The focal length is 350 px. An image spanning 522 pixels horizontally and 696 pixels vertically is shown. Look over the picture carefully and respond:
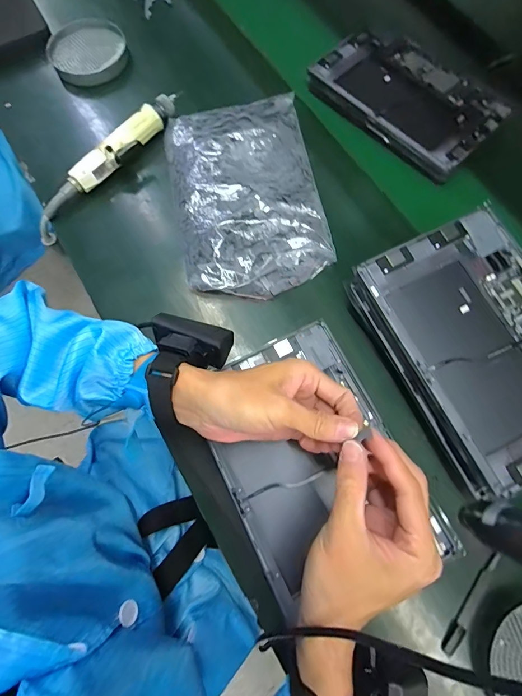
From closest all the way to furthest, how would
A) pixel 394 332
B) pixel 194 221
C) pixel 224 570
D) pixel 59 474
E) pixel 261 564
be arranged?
pixel 59 474
pixel 261 564
pixel 394 332
pixel 194 221
pixel 224 570

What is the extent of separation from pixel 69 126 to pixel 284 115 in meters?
0.31

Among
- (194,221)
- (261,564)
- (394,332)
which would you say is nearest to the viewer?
(261,564)

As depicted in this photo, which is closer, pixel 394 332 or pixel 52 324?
pixel 52 324

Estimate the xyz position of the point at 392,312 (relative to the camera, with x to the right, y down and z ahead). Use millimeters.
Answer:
(136, -37, 364)

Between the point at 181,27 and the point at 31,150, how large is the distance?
1.050 ft

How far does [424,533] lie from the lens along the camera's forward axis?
0.23m

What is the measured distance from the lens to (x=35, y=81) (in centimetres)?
53.8

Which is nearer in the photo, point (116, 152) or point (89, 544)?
point (89, 544)

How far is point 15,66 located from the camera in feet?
1.79

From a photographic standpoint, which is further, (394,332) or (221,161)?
(221,161)

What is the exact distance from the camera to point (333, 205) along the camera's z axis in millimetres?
486

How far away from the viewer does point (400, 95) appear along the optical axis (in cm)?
50.9

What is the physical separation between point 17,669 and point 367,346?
0.38 metres

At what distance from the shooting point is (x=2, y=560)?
0.692ft

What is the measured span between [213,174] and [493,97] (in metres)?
0.42

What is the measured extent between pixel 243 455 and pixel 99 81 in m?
0.59

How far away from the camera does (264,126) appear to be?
46.7 centimetres

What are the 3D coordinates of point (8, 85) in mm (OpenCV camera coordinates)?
(-385, -399, 538)

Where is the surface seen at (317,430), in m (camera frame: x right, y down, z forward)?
(0.042, 0.061, 0.262)

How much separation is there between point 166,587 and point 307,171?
55.6 centimetres

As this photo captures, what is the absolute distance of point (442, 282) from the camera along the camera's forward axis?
0.37 metres

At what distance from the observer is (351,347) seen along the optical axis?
423 mm
